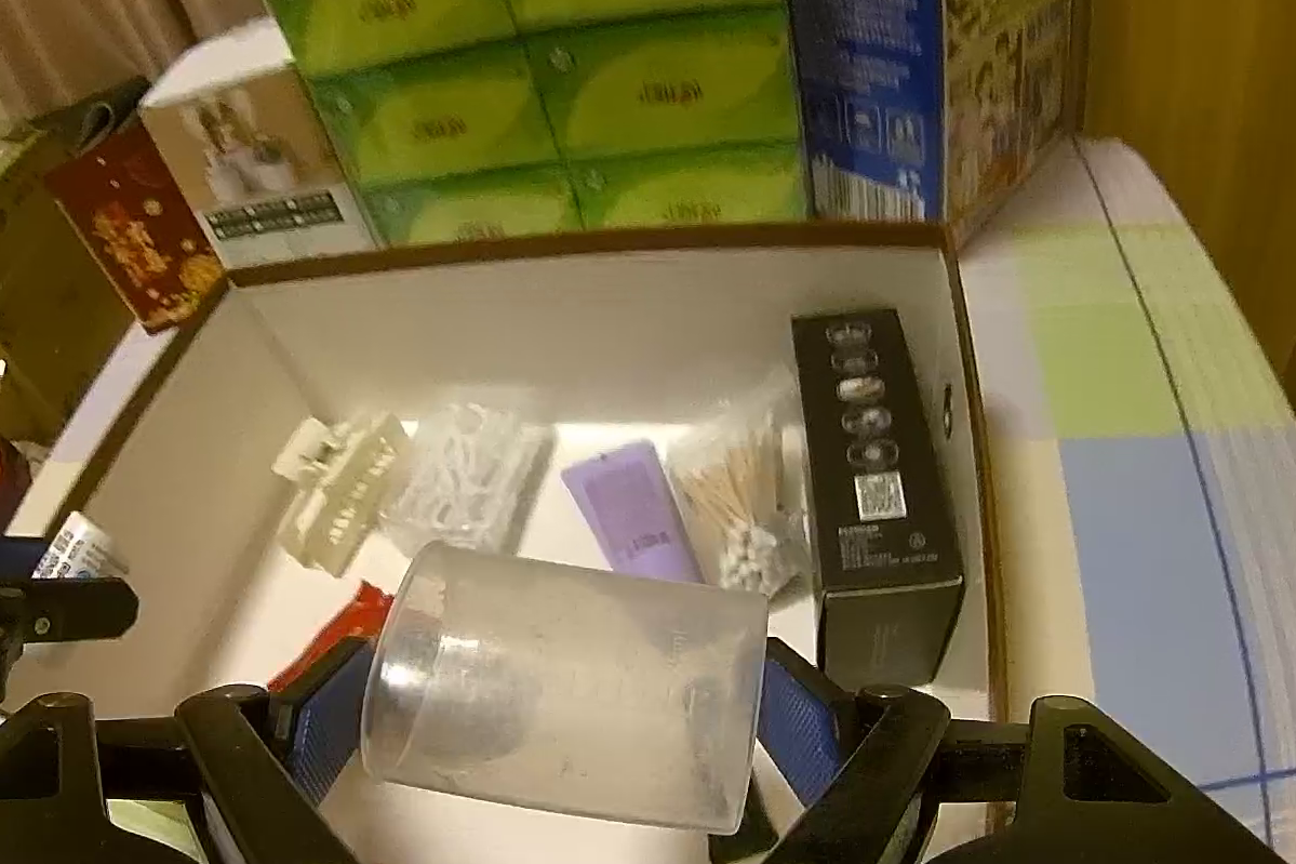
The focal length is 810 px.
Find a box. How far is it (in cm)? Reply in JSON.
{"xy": [703, 78], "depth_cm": 37.6}
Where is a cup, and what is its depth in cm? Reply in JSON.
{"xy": [529, 683], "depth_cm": 12.4}
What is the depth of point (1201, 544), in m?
0.270
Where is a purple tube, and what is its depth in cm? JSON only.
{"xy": [625, 497], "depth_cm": 35.6}
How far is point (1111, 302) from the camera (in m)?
0.371
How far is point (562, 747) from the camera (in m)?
0.121
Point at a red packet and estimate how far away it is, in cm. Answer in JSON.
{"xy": [120, 200], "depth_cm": 49.0}
